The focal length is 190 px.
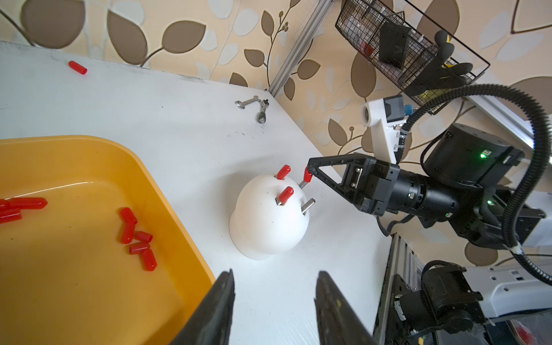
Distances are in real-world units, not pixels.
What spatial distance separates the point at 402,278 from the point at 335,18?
0.804 meters

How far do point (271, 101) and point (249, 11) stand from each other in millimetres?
283

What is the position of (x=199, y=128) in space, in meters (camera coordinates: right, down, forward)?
(-0.167, -0.090, 0.427)

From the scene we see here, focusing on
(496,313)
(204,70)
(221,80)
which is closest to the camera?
(496,313)

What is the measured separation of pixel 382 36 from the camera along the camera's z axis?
0.497 meters

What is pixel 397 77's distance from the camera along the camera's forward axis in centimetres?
52.7

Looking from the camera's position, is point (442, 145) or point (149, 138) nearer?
point (442, 145)

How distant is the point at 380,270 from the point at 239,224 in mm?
423

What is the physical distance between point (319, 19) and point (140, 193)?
788 millimetres

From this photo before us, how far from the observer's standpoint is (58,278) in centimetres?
18.1

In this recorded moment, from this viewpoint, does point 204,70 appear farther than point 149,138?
Yes

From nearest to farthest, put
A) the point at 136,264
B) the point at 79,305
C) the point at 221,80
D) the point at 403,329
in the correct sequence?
1. the point at 79,305
2. the point at 136,264
3. the point at 403,329
4. the point at 221,80

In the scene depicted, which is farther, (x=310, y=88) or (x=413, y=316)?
(x=310, y=88)

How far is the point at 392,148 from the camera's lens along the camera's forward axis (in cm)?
27.1

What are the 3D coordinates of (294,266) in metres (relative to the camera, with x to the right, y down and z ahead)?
(0.034, 0.161, 0.347)

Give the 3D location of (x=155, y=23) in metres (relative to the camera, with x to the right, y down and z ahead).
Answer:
(-0.262, -0.302, 0.418)

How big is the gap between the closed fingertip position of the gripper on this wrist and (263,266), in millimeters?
237

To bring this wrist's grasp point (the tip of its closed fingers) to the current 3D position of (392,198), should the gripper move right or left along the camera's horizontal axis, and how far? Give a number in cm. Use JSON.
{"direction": "right", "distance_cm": 16.7}

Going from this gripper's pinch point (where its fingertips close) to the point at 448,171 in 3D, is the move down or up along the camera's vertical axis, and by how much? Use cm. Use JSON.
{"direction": "up", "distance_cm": 5.1}

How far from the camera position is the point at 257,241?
0.254m

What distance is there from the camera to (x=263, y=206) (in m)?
0.251

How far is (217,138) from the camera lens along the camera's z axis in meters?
0.442

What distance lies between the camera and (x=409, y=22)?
56.4cm

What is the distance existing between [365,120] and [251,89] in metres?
0.531

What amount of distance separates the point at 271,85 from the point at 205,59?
1.125 ft

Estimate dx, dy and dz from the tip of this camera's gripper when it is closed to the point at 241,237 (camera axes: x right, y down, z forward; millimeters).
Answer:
(-48, 38, 182)

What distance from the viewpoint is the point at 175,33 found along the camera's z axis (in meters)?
0.458
